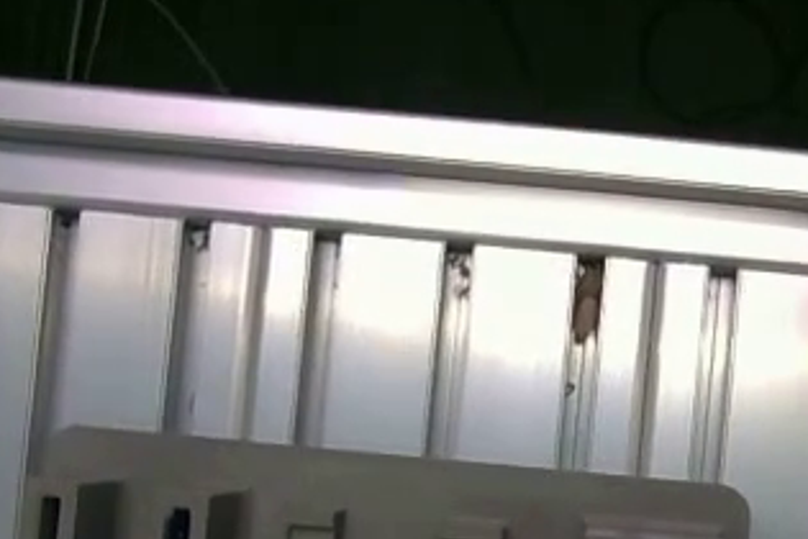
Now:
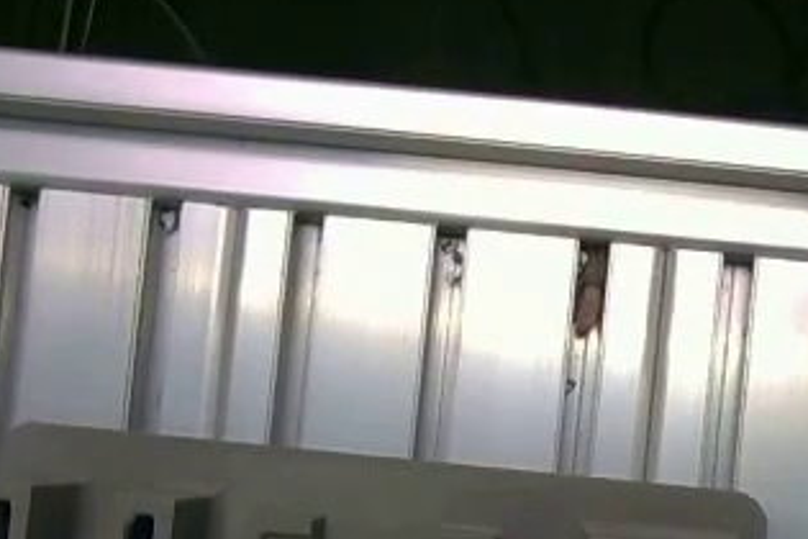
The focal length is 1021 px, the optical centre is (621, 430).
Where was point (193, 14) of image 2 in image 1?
[199, 25]
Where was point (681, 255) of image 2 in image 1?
[670, 268]
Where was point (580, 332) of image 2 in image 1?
[579, 339]
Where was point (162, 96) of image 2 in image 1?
[193, 124]
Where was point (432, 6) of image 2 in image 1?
[432, 17]
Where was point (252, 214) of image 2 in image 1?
[275, 232]
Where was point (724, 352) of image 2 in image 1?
[711, 357]
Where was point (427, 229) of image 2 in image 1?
[436, 246]
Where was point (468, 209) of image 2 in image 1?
[474, 227]
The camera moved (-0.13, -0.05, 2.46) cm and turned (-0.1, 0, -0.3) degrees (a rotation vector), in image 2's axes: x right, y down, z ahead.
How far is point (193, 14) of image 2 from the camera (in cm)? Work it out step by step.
Match in image 1: (199, 25)
Lens distortion: small
With the camera's turn undone = (199, 25) rotated by (0.1, 0, 0.3) degrees = (201, 21)
Parallax in x = 201 - 193 = 8 px, too small to triangulate
Estimated depth ≈ 111.2 cm
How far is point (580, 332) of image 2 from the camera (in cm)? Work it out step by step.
Match in image 1: (579, 339)
Lens distortion: small
With the camera's turn undone = (579, 339) rotated by (0.1, 0, 0.3) degrees = (579, 337)
Parallax in y = 337 - 332 = 5 px, too small to triangulate
Estimated depth ≈ 28.5 cm
